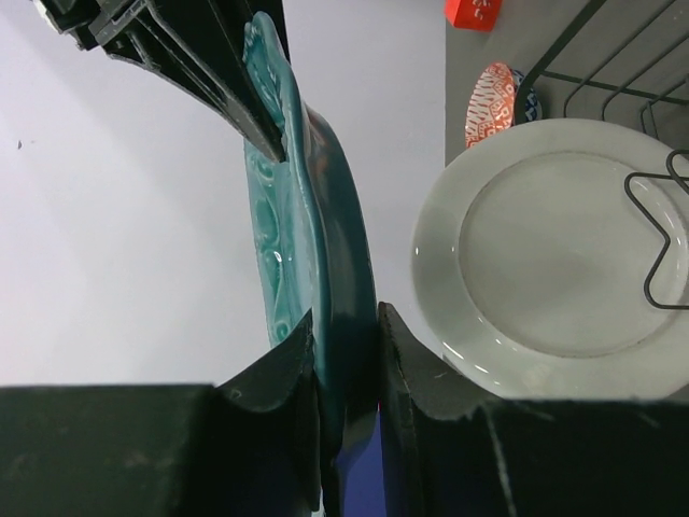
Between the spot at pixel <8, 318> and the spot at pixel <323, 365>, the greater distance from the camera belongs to the spot at pixel <8, 318>.
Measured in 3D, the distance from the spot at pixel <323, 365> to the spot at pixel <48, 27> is 84 centimetres.
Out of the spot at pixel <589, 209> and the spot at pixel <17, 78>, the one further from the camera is the spot at pixel <17, 78>.
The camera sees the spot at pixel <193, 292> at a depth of 69 centimetres.
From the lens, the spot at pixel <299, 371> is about 9 centimetres away.
